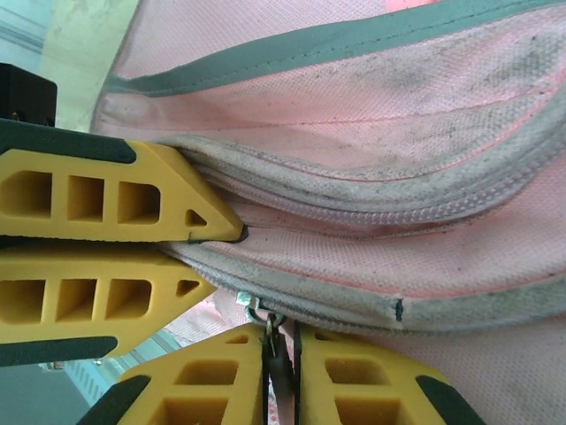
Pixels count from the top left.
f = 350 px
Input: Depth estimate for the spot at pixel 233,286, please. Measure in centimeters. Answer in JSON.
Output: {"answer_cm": 8.8}
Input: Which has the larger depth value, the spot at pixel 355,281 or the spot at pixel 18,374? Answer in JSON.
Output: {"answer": "spot at pixel 18,374"}
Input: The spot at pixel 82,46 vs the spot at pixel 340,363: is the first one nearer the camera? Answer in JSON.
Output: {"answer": false}
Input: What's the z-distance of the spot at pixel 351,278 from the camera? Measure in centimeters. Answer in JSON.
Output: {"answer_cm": 8.0}
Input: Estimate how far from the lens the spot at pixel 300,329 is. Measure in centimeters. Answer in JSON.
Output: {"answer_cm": 8.3}
